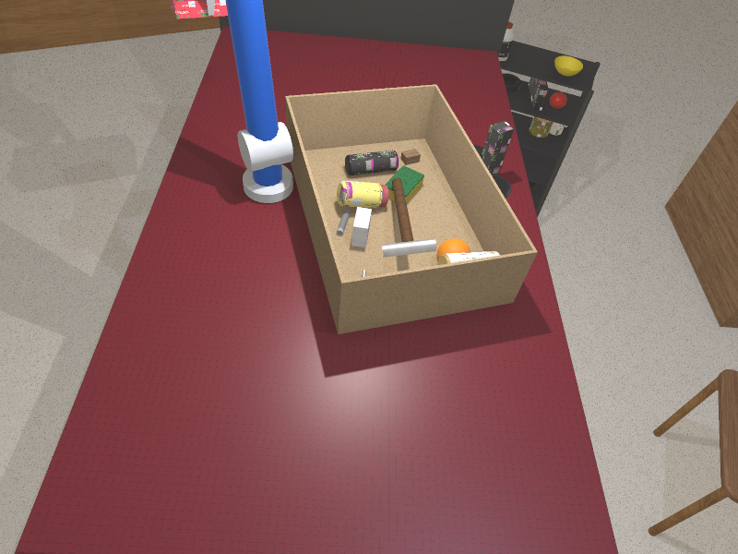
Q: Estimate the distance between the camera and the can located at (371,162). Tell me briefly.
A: Depth: 4.6 ft.
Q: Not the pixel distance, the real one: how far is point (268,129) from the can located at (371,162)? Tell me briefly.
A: They're about 1.0 ft apart.
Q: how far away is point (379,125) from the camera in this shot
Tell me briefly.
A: The depth is 4.9 ft.
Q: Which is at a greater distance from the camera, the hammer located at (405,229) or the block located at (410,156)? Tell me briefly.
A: I'd go with the block.
